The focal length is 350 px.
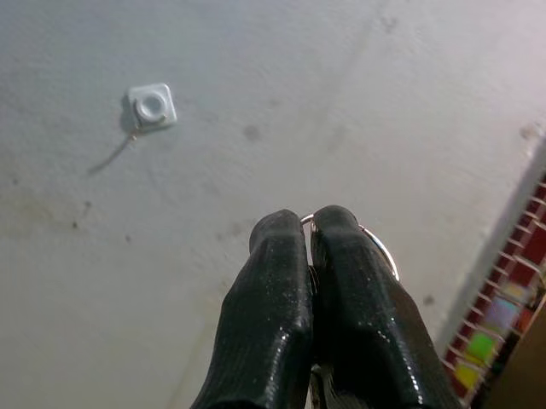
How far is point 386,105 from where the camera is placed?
1.431 ft

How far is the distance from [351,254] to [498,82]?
51.1 centimetres

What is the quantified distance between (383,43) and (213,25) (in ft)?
0.68

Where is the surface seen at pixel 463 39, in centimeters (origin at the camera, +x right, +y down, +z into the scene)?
(24.7, -20.8, 44.3)

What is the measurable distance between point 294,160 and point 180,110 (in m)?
0.14

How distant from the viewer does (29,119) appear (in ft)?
1.16

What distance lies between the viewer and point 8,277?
1.189 ft

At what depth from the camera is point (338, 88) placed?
0.42 m

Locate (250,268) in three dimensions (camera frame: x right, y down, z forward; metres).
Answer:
(-0.004, 0.014, 0.068)

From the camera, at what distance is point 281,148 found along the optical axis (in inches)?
16.28

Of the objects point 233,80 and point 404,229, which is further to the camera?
point 404,229

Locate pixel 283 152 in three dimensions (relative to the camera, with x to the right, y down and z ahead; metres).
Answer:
(0.013, -0.058, 0.415)

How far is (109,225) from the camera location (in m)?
0.38

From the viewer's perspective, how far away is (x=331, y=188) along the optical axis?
0.43 meters

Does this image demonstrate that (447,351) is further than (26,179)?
Yes

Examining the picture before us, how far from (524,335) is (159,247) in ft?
1.56

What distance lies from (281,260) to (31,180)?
0.39m

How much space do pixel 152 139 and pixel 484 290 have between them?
47.7 cm

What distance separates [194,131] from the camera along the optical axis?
1.274 ft

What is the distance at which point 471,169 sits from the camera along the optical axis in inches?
18.33

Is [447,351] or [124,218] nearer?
[124,218]
